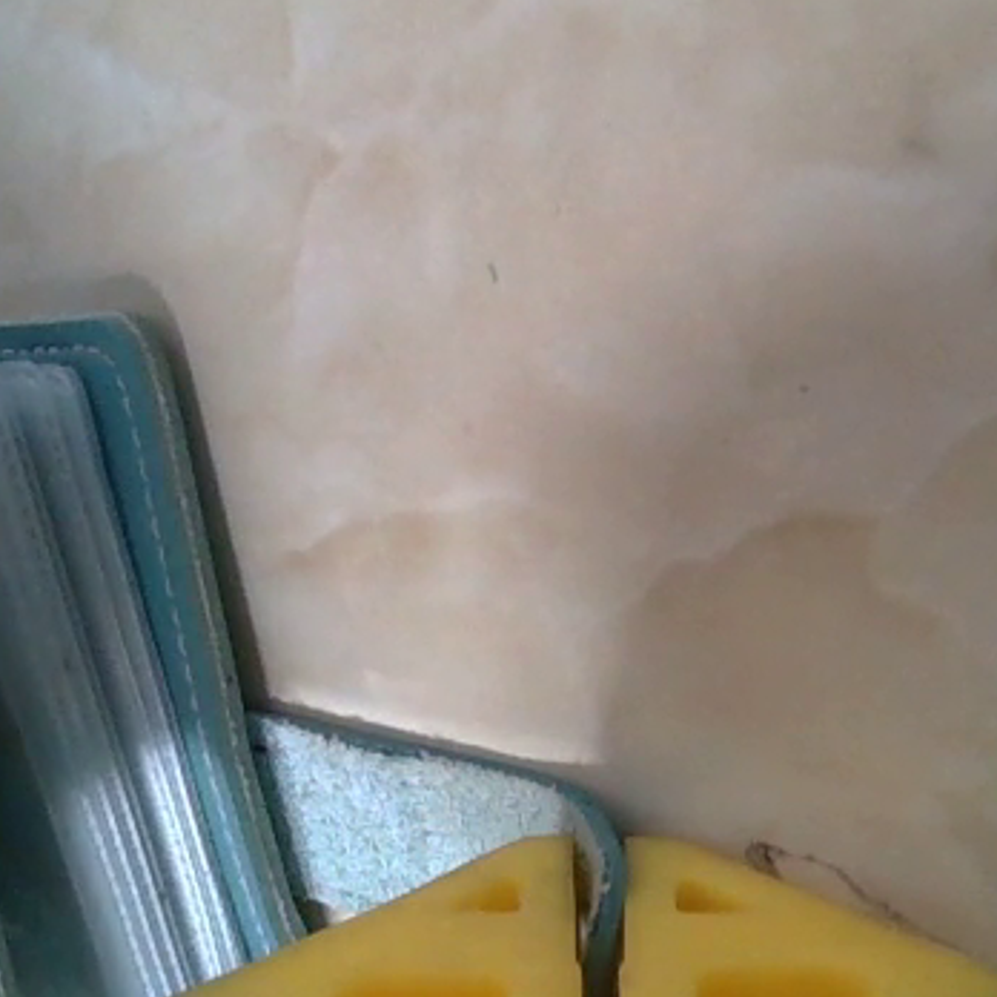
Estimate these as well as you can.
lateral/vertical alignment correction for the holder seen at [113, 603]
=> left by 4.6 cm, up by 1.6 cm
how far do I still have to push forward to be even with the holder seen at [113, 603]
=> about 2.1 cm
